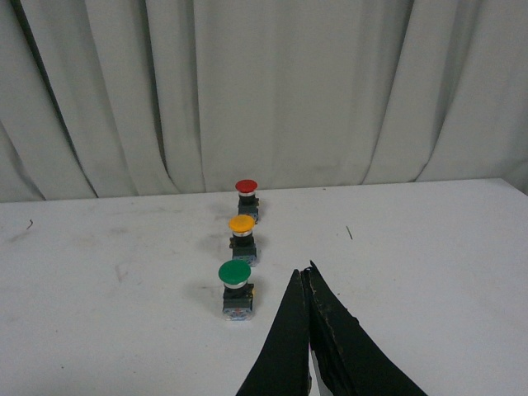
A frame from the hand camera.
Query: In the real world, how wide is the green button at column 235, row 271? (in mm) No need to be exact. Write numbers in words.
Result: thirty-seven millimetres
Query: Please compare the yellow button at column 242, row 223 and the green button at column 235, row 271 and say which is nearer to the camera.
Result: the green button
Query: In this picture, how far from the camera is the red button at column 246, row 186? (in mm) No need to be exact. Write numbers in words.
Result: five hundred fifty-nine millimetres
